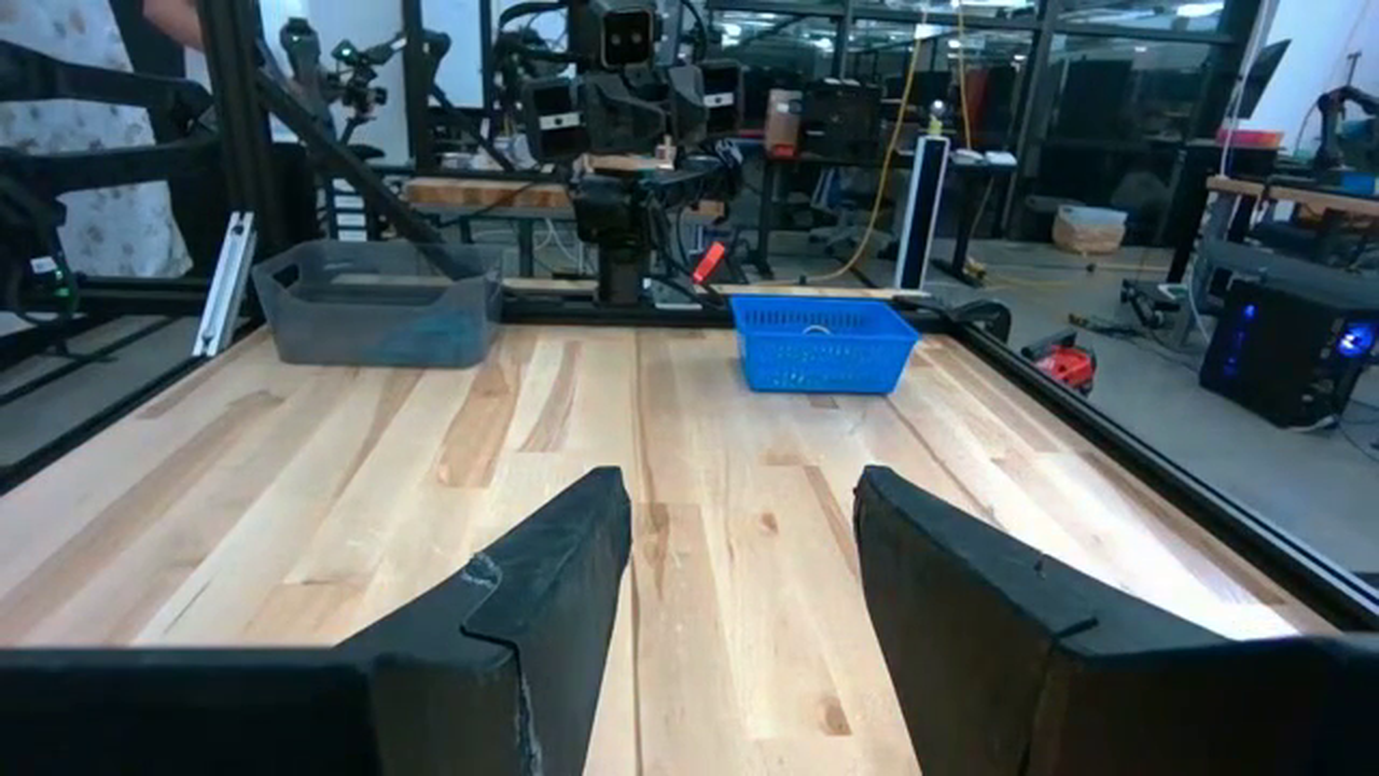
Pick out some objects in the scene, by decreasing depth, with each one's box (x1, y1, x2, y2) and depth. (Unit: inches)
black computer tower: [799, 78, 883, 162], 138.5 in
black monitor: [1239, 39, 1291, 119], 129.7 in
wooden workbench: [1207, 175, 1379, 218], 112.3 in
black computer tower: [1200, 280, 1379, 427], 102.7 in
red power tool: [1019, 330, 1097, 397], 80.5 in
wooden workbench: [403, 177, 724, 220], 64.4 in
gray plastic bin: [252, 241, 504, 369], 23.7 in
blue plastic basket: [730, 295, 920, 394], 22.8 in
wooden workbench: [0, 328, 1323, 776], 16.3 in

